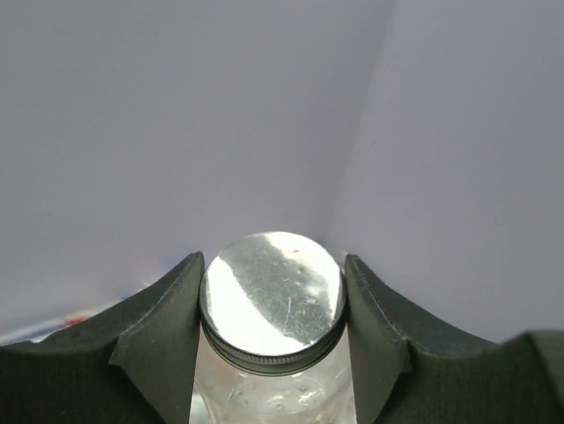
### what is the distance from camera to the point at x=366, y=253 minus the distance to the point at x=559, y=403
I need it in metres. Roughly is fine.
~0.96 meters

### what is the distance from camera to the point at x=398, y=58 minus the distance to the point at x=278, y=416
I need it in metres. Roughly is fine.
~0.68 meters

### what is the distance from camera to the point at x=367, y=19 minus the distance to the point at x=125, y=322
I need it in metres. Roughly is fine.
~0.67 meters

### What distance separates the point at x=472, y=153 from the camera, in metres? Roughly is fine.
~0.73 meters

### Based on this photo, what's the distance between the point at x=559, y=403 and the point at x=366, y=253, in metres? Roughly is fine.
~0.99 meters

